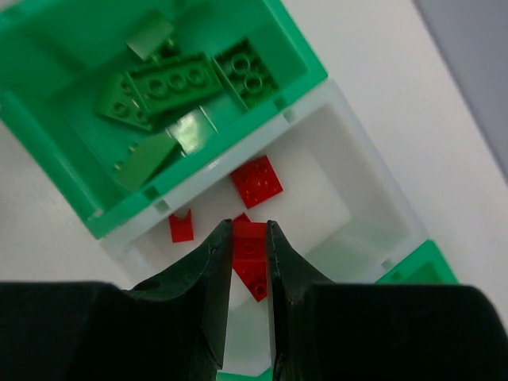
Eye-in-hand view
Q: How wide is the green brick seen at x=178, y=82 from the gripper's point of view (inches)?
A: 1.4 inches
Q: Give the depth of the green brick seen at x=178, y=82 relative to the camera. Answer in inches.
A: 8.8 inches
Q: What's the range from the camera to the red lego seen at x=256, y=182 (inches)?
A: 9.3 inches
